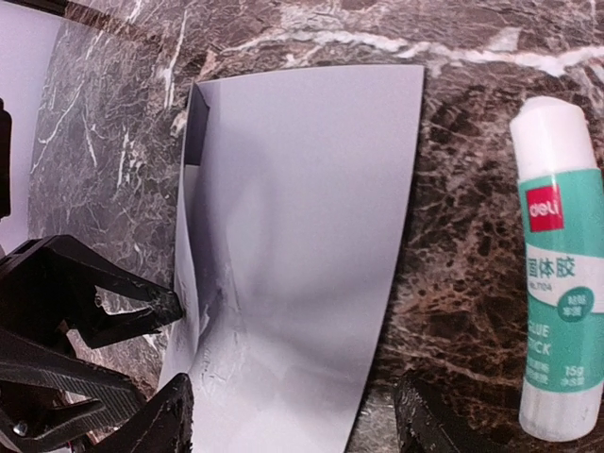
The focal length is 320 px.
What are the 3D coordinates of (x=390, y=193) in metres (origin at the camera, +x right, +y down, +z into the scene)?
(0.031, -0.011, 0.099)

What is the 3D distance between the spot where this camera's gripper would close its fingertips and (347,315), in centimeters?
3.1

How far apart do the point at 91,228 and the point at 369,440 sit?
0.25 metres

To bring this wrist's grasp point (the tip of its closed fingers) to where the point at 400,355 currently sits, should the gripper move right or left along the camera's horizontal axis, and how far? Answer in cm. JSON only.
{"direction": "right", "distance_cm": 3.5}

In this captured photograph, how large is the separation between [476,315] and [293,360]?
0.07 meters

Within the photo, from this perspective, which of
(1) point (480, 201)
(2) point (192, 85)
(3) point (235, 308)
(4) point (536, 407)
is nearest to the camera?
(4) point (536, 407)

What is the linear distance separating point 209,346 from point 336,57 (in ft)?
0.45

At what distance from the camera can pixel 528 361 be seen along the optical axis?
62 mm

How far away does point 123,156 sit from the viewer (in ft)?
0.66

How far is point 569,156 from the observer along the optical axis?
5.2cm

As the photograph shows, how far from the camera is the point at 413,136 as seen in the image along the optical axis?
9.5cm

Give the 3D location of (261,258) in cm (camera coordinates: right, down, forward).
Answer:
(-1.2, 1.2, 12.6)

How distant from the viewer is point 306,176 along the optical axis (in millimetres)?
116

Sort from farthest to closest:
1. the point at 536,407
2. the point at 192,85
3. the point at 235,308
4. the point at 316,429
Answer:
the point at 192,85 > the point at 235,308 > the point at 316,429 > the point at 536,407

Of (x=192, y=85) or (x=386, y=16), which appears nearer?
(x=386, y=16)

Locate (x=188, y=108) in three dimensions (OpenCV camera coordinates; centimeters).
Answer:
(-5.6, -6.3, 15.9)

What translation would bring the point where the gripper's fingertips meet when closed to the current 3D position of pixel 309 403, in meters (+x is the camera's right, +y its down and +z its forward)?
(0.006, 0.017, 0.020)

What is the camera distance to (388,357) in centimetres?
9.9

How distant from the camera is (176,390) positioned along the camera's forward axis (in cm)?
8.0

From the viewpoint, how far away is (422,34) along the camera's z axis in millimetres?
91

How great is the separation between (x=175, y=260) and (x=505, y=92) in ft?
0.54

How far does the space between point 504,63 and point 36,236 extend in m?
0.56

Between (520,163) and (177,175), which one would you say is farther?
(177,175)

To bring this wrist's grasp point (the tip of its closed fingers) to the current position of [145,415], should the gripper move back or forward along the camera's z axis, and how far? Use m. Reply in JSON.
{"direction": "back", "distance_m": 0.028}

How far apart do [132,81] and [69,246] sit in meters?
0.13

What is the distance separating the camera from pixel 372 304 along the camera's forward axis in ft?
0.33

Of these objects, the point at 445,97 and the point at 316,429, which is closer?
the point at 445,97
